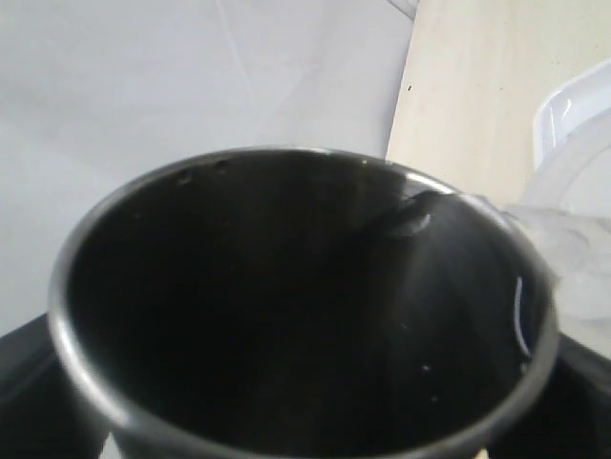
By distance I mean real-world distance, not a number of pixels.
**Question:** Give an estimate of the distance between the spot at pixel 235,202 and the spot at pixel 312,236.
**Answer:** About 2.5 cm

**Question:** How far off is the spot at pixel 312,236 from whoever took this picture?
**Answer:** About 13.4 cm

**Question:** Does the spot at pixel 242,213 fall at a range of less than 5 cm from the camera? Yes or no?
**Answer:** No

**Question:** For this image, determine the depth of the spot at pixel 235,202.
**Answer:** About 12.4 cm

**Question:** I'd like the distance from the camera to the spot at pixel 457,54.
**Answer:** About 54.0 cm

